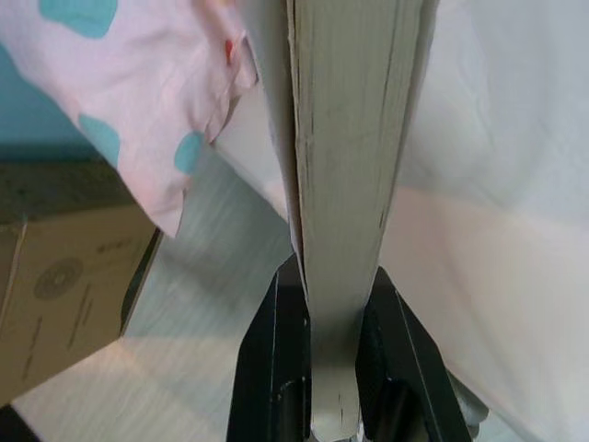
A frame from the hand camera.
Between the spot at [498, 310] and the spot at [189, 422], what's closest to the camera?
The spot at [498, 310]
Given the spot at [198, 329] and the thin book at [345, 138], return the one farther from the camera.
The spot at [198, 329]
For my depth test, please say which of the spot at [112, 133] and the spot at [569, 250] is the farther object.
The spot at [112, 133]
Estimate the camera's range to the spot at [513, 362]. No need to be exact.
213 mm
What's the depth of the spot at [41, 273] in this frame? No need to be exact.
668 mm
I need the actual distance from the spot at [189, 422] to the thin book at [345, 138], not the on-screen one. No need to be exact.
1036 mm
